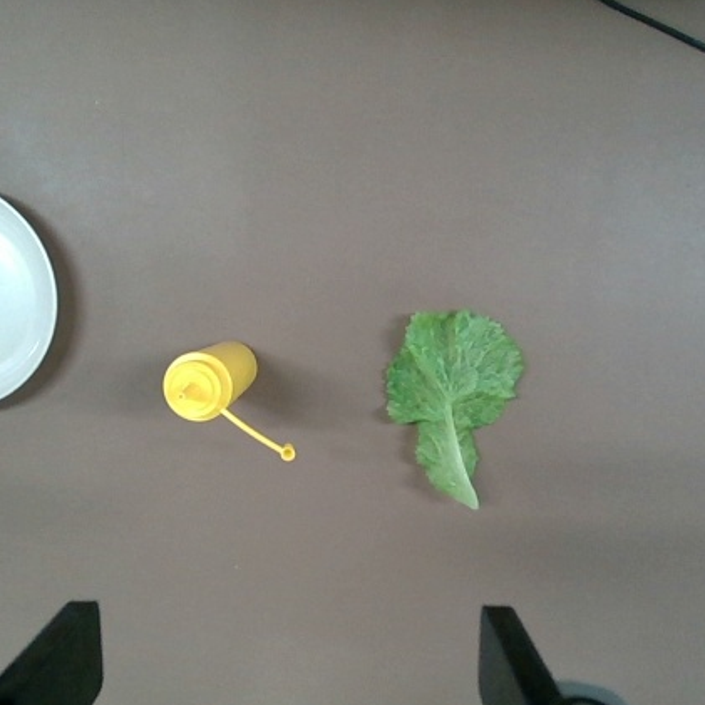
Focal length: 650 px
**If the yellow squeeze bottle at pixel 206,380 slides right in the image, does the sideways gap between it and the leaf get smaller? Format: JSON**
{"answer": "yes"}

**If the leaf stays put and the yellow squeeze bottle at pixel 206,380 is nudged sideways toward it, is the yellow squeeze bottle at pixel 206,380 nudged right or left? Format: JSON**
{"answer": "right"}

